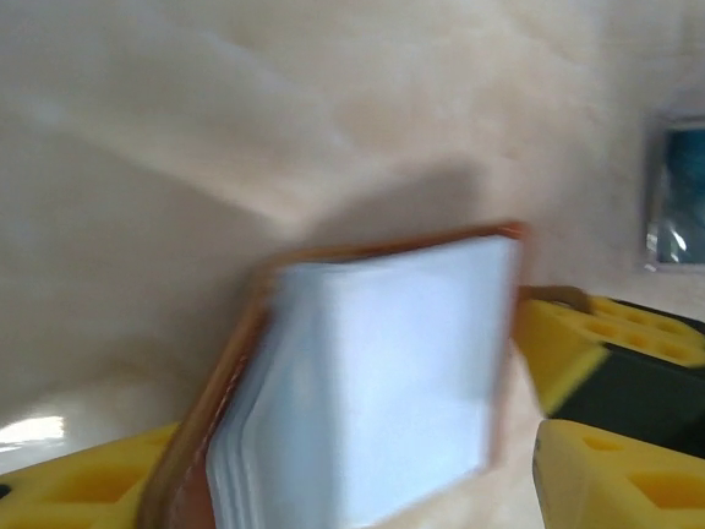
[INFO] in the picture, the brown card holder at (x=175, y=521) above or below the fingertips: below
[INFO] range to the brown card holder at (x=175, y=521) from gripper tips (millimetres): 40
